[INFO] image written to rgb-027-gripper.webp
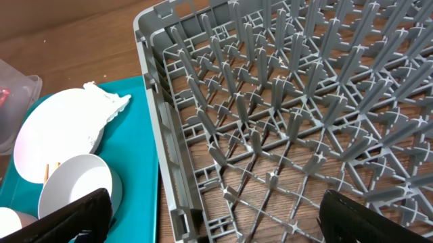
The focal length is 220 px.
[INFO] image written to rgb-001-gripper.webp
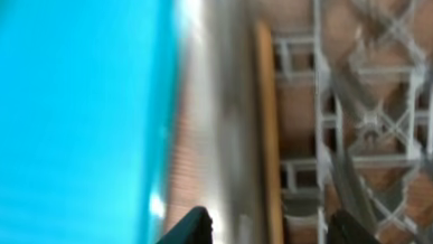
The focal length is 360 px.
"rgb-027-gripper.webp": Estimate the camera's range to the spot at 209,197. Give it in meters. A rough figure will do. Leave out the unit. 0.31
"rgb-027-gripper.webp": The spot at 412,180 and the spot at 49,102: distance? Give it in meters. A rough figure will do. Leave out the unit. 0.60
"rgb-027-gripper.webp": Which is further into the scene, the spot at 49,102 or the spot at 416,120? spot at 49,102
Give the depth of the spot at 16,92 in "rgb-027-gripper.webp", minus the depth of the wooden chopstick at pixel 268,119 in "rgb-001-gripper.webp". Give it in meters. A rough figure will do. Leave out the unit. 0.25
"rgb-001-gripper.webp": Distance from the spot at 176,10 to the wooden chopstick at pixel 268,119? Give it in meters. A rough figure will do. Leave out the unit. 0.08
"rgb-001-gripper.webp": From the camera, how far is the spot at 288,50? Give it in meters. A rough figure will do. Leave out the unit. 0.20
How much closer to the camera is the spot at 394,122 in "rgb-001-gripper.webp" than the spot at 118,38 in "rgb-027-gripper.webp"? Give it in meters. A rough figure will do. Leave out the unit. 0.31
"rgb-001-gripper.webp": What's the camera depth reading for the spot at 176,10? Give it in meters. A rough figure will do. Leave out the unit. 0.21
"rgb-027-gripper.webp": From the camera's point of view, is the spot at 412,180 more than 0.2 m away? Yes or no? yes
